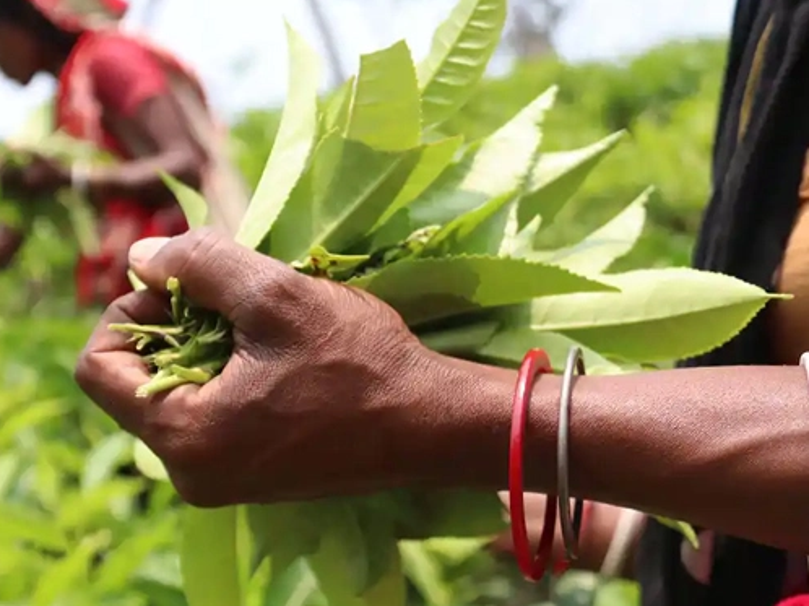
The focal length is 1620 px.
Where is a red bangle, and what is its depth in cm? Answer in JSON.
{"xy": [515, 476], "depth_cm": 45.7}
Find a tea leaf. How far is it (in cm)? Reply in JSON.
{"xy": [467, 283], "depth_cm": 49.0}
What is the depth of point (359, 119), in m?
0.499
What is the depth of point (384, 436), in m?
0.463
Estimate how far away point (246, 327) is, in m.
0.467
